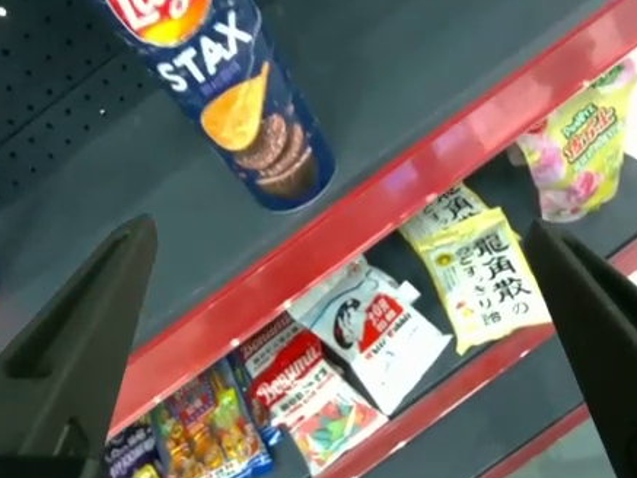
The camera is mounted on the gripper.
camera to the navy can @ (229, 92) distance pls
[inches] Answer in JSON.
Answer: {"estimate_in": 9.9}
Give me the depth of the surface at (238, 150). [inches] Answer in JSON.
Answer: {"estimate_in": 11.1}
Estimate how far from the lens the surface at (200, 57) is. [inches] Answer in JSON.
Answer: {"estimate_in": 9.3}
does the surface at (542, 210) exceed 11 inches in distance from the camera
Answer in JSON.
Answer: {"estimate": true}
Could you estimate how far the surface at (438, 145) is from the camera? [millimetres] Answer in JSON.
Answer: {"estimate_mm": 324}
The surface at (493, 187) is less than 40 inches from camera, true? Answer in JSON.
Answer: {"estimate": true}
